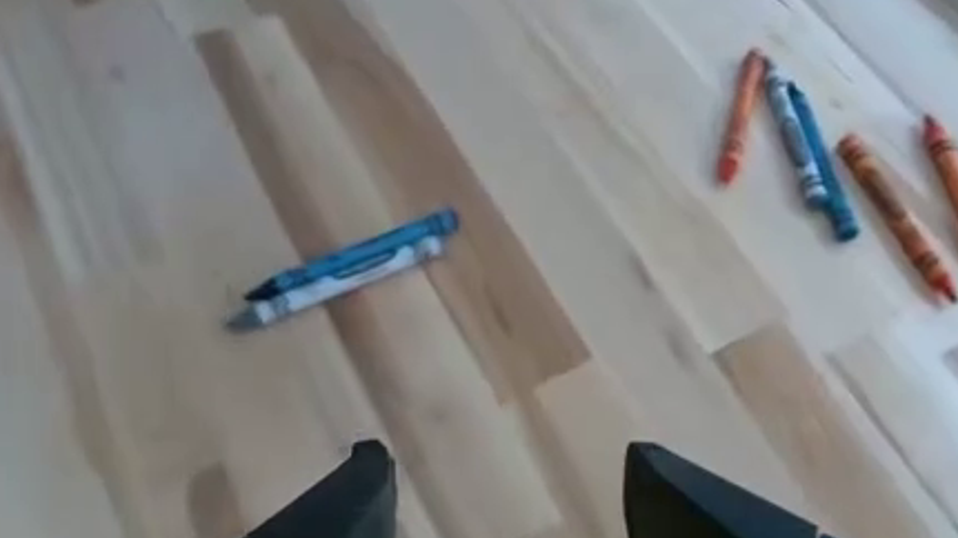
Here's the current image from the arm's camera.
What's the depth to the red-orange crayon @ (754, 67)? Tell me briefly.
Around 0.358 m.
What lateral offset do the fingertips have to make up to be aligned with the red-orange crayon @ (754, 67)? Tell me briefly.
Maybe 0.138 m to the right.
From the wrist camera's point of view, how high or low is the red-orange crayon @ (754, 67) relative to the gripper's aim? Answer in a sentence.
The red-orange crayon @ (754, 67) is 0.061 m up.
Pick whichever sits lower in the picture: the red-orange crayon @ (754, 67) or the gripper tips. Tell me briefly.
The gripper tips are lower in the picture.
